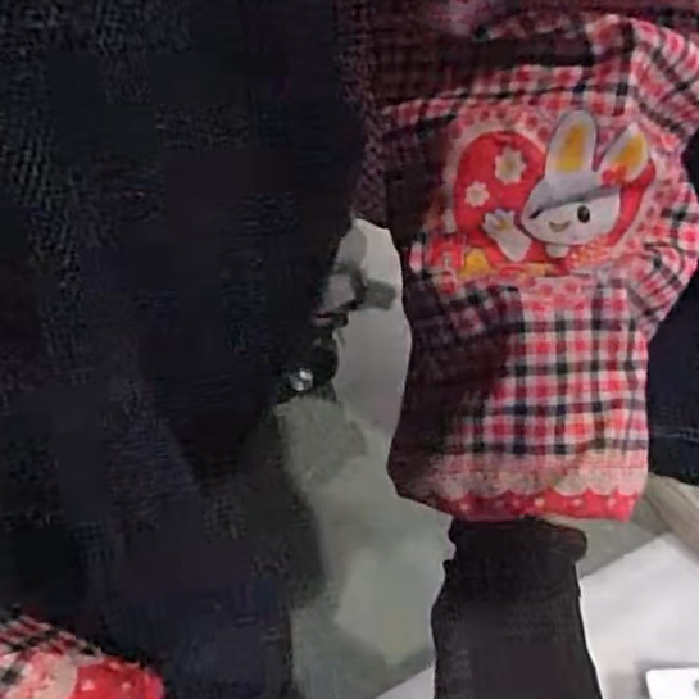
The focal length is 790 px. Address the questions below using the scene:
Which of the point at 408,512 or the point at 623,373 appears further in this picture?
the point at 408,512

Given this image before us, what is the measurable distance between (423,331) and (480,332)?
0.035 meters

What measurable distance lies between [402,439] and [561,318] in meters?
0.081

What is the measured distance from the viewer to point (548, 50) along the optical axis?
0.265 metres

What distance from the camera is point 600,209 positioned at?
26.9cm

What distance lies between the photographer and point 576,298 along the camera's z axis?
0.832ft

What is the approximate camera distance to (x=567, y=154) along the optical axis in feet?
0.836

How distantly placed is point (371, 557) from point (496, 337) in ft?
0.988

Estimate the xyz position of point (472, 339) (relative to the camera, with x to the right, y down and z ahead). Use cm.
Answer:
(4.2, -0.3, 26.4)

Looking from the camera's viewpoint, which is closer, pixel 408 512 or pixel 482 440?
pixel 482 440

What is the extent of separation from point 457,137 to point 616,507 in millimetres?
134

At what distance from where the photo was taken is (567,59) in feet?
0.866

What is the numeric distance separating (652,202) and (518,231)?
5.1cm

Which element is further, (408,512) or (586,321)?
(408,512)

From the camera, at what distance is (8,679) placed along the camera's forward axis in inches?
8.99

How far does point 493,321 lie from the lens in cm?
26.0

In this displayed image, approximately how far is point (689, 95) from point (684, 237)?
4.9 cm

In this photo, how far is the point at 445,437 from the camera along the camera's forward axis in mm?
267

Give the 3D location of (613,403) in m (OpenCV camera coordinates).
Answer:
(0.088, 0.018, 0.256)

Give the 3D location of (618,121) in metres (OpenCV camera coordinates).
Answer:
(0.086, -0.072, 0.250)

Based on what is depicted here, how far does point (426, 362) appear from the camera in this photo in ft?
0.964
